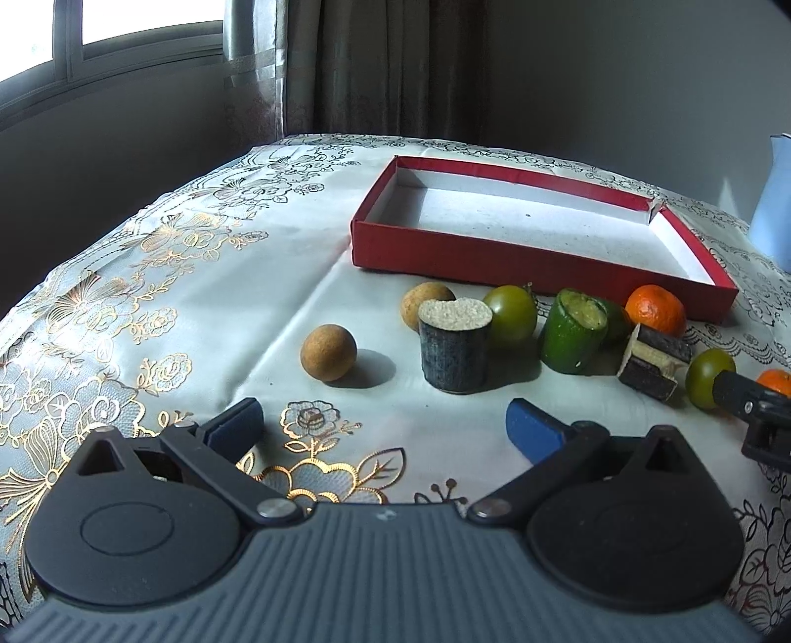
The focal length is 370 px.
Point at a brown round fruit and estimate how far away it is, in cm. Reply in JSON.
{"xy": [328, 353], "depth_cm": 16.3}
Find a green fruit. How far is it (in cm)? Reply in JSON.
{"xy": [514, 313], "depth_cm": 17.5}
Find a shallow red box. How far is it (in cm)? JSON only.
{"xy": [487, 224], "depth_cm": 31.0}
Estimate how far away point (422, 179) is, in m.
0.377
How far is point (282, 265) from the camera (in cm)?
25.6
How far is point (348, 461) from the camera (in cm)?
13.5
